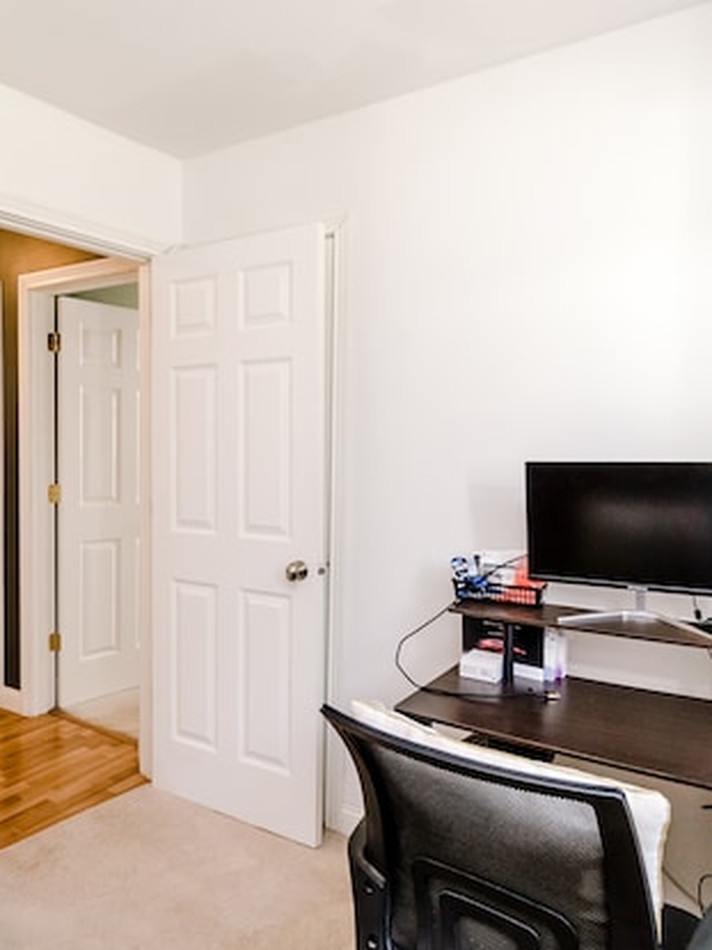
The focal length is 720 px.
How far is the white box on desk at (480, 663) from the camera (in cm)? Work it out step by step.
Edge pixels: (458, 665), (503, 665)
True span ≈ 12.6 cm
Apparent span = 503 - 458 = 45 px
Distance from the camera = focal length * true span / apparent span = 720 * 12.6 / 45 = 201.6 cm
